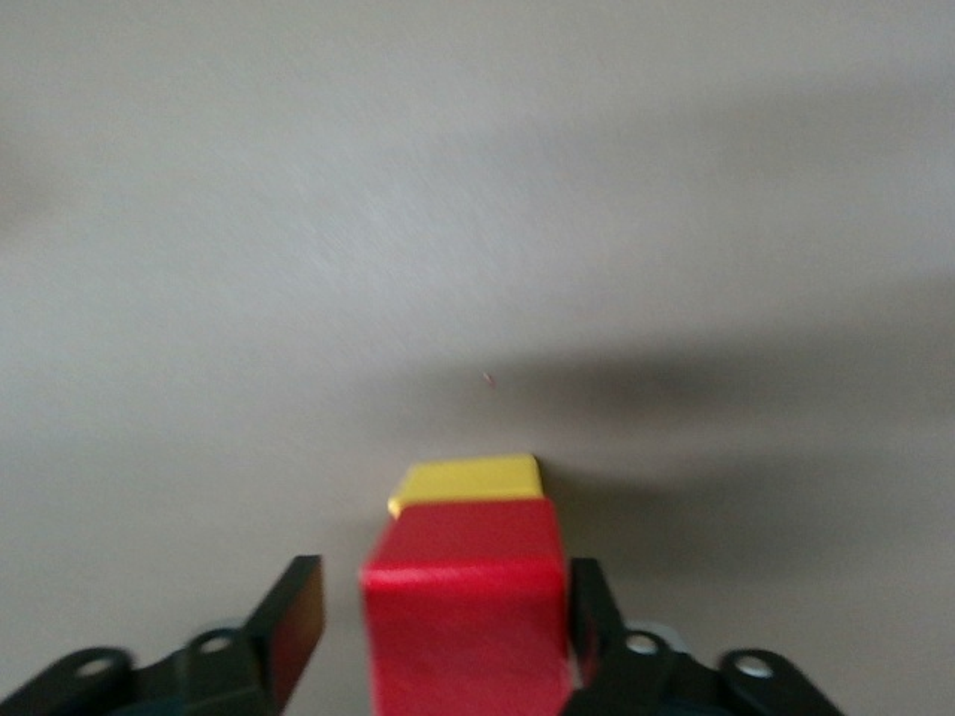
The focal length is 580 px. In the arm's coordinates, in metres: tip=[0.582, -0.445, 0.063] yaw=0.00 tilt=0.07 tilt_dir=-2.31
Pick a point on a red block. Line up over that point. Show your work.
Red block: pixel (463, 578)
Where the gripper would land: (445, 583)
Error right in the image ~ 0.007 m
Error up in the image ~ 0.015 m
Image right, in the arm's axes = (cos(yaw), sin(yaw)) = (cos(0.00), sin(0.00)) = (1.000, 0.000)
Image up, in the arm's axes = (-sin(yaw), cos(yaw)) = (0.000, 1.000)
Move = error right * image right + error up * image up = 0.007 * (1.000, 0.000) + 0.015 * (0.000, 1.000) = (0.007, 0.015) m
Goal = tip + move = (0.582, -0.445) + (0.007, 0.015) = (0.589, -0.430) m
Length of the move = sqrt(0.007**2 + 0.015**2) = 0.017 m
Already lined up (within 0.02 m)? 0.017 < 0.02, so yes
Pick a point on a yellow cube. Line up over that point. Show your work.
Yellow cube: pixel (505, 476)
Where the gripper would land: (445, 583)
Error right in the image ~ 0.017 m
Error up in the image ~ 0.016 m
Image right, in the arm's axes = (cos(yaw), sin(yaw)) = (cos(0.00), sin(0.00)) = (1.000, 0.000)
Image up, in the arm's axes = (-sin(yaw), cos(yaw)) = (0.000, 1.000)
Move = error right * image right + error up * image up = 0.017 * (1.000, 0.000) + 0.016 * (0.000, 1.000) = (0.017, 0.016) m
Goal = tip + move = (0.582, -0.445) + (0.017, 0.016) = (0.599, -0.429) m
Length of the move = sqrt(0.017**2 + 0.016**2) = 0.023 m
Already lined up (within 0.02 m)? 0.023 >= 0.02, so no
